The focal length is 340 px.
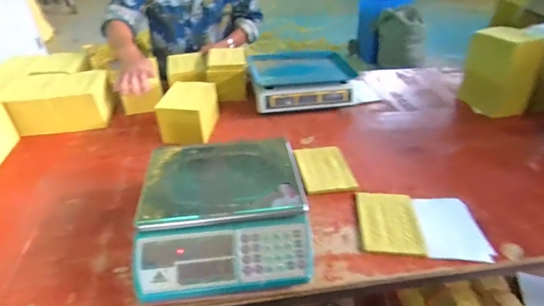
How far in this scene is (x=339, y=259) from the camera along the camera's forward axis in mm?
621

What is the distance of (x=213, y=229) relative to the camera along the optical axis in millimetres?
567

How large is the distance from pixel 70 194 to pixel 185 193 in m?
0.312

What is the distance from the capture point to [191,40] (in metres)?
1.290

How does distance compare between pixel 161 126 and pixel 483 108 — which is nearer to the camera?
pixel 161 126

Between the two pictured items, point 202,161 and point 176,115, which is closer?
point 202,161

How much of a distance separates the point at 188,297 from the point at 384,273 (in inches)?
13.32

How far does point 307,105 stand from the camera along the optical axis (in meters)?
1.020

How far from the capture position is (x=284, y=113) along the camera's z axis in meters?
1.020

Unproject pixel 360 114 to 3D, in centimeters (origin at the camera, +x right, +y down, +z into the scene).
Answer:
(28.0, -12.4, 106.9)

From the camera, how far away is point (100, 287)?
0.576 meters

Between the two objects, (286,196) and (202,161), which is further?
(202,161)

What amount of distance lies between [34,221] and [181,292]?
14.65 inches

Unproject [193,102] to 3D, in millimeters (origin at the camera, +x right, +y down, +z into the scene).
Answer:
(-218, -139, 935)

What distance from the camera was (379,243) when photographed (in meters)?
0.650

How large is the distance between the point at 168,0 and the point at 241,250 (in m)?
0.989

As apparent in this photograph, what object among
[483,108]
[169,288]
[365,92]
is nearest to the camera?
[169,288]

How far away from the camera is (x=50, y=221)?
0.678m

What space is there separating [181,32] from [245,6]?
0.267 m

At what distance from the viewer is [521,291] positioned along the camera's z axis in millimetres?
923

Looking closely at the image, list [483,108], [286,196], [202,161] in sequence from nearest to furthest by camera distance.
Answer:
[286,196], [202,161], [483,108]

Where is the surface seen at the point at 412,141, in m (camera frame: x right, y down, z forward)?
(0.379, -0.032, 0.907)

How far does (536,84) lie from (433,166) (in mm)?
464
